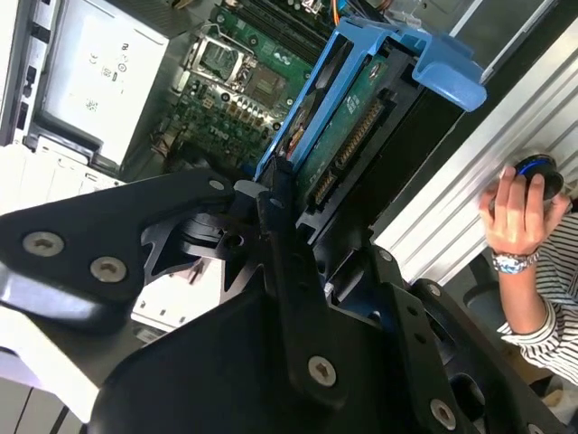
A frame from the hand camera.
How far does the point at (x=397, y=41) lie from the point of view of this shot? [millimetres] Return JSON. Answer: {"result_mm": 115}
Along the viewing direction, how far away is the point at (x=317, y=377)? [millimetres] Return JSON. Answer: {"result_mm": 62}
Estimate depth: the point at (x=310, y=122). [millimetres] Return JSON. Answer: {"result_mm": 164}
